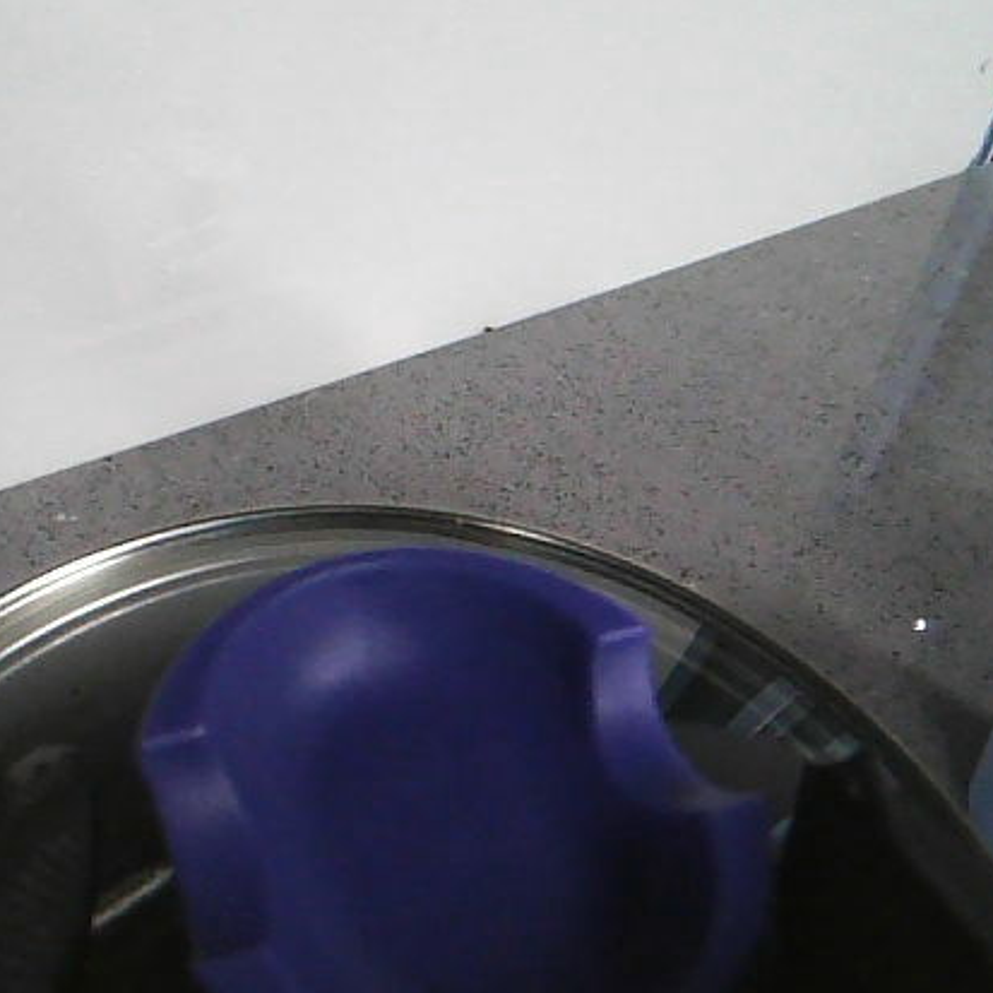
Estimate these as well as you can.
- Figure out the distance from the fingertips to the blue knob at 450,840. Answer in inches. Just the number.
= 0.2
